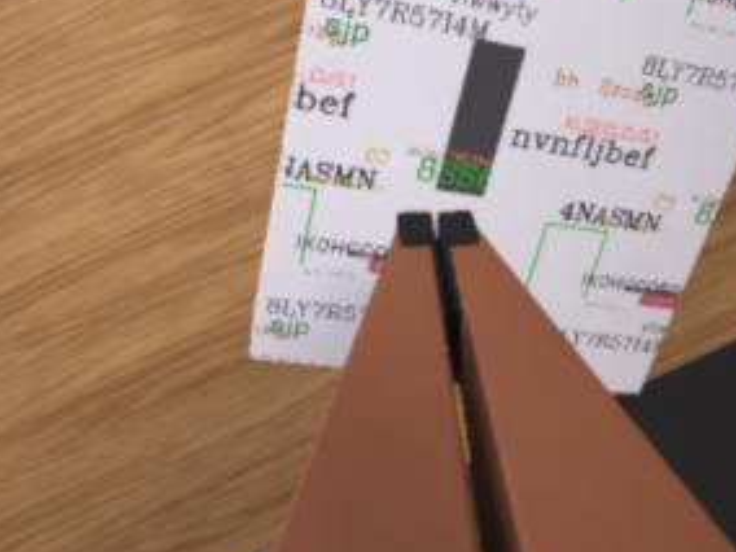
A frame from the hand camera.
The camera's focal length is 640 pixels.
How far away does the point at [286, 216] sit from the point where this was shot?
It's 0.215 metres away.
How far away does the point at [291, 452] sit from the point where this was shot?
It's 0.317 metres away.
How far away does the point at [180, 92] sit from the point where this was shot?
It's 0.224 metres away.
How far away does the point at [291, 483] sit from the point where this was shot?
It's 0.327 metres away.
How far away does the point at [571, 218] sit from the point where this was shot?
It's 0.227 metres away.
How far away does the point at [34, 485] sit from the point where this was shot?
It's 0.310 metres away.
